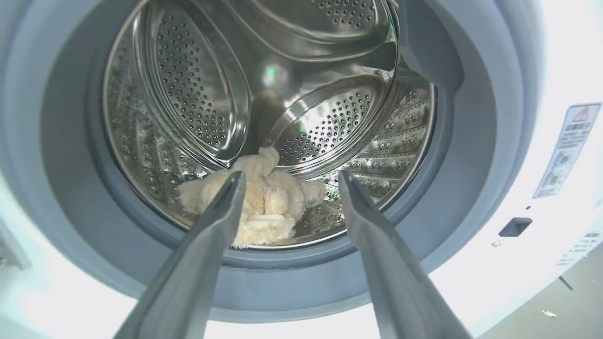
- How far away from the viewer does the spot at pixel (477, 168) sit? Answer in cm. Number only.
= 17.3
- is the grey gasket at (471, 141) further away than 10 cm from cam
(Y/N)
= Y
